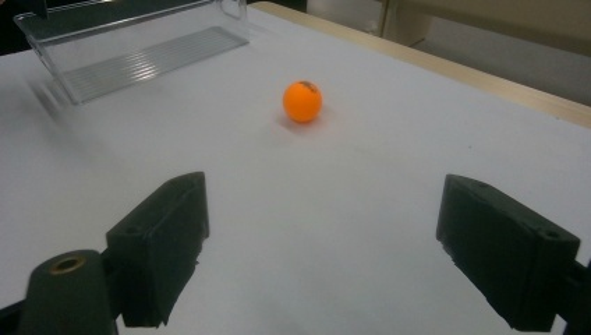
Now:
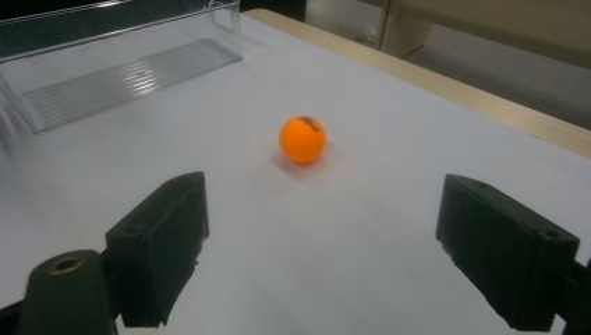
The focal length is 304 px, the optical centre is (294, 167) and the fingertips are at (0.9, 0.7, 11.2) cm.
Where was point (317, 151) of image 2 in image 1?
[314, 111]
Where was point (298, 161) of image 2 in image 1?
[299, 119]
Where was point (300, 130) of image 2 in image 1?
[300, 92]
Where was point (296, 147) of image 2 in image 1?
[296, 107]
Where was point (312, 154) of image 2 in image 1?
[311, 113]
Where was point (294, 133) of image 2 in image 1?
[295, 95]
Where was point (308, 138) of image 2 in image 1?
[307, 99]
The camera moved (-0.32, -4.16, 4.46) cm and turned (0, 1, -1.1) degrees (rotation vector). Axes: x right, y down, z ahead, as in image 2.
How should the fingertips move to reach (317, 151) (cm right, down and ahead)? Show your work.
In image 1: (314, 111)
Lens distortion: small
Corrected for the turn = (314, 111) rotated by (0, -1, 1.1) degrees = (310, 111)
Disparity in y = 111 - 151 = -40 px
Pixels from centre = 111 - 167 = -56 px
Depth = (focal length × move down - pixels from centre × move ahead) / disparity = (304 × (-4.16) - (-56) × 4.46) / (-40) = (-1264.64 - (-249.76)) / (-40) = -1014.88 / (-40) = 25.4 cm
Right of the camera = (x - centre x) × depth / focal length = (317 - 294) × 25.4 / 304 = 1.9 cm
Down from the camera = (y - centre y) × depth / focal length = (151 - 167) × 25.4 / 304 = -1.3 cm
Offset = (right, down, depth) - fingertips = (1.9, -1.3, 25.4) - (0.9, 0.7, 11.2) = (1.0, -2.0, 14.2) cm
Would closing now pinch that exact spot? no
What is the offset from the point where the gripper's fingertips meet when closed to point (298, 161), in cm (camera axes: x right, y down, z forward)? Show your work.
In image 1: (299, 119)
Lens distortion: small
Corrected for the turn = (299, 119) rotated by (0, -1, 1.1) degrees = (295, 119)
Disparity in y = 119 - 161 = -42 px
Pixels from centre = 119 - 167 = -48 px
Depth = (focal length × move down - pixels from centre × move ahead) / disparity = (304 × (-4.16) - (-48) × 4.46) / (-42) = (-1264.64 - (-214.08)) / (-42) = -1050.56 / (-42) = 25.0 cm
Right of the camera = (x - centre x) × depth / focal length = (298 - 294) × 25.0 / 304 = 0.3 cm
Down from the camera = (y - centre y) × depth / focal length = (161 - 167) × 25.0 / 304 = -0.5 cm
Offset = (right, down, depth) - fingertips = (0.3, -0.5, 25.0) - (0.9, 0.7, 11.2) = (-0.6, -1.2, 13.8) cm
Would closing now pinch that exact spot? no
